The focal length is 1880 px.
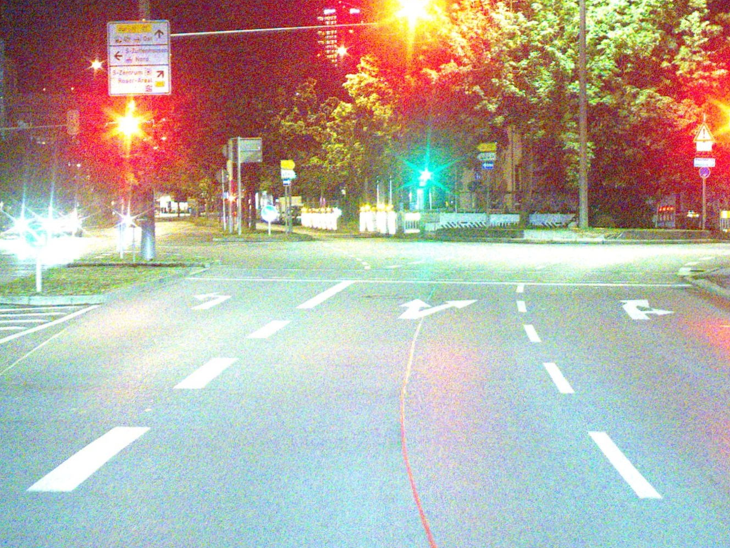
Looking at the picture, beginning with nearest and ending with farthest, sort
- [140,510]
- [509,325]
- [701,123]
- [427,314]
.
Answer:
[140,510]
[509,325]
[427,314]
[701,123]

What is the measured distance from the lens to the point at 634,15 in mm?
74143

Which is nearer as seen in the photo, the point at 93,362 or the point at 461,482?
the point at 461,482

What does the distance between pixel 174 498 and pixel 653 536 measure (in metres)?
2.53

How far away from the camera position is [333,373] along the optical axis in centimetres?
1740

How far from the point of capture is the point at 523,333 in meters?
23.0

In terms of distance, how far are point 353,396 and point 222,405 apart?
1.29 meters

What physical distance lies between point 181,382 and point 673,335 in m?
8.39

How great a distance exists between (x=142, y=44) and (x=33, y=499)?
35.6 m

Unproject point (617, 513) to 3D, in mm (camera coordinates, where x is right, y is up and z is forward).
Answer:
(1297, -1224, 9768)

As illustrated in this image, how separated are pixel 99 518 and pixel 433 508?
5.66ft

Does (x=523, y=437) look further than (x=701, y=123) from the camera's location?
No

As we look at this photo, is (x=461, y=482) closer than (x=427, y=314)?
Yes

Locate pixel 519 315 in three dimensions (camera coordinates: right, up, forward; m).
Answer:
(2.15, -0.58, 26.32)

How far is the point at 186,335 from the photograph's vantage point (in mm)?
22252

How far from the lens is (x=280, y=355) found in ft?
63.2

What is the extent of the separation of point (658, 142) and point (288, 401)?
63.5 m

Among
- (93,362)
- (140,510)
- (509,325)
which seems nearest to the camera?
(140,510)

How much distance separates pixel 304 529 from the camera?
9124 mm

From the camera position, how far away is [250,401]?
49.2ft

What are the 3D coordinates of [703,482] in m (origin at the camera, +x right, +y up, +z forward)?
(1.95, -1.19, 10.93)

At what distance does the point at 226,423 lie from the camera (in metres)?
13.4

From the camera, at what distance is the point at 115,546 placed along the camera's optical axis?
8.55 m
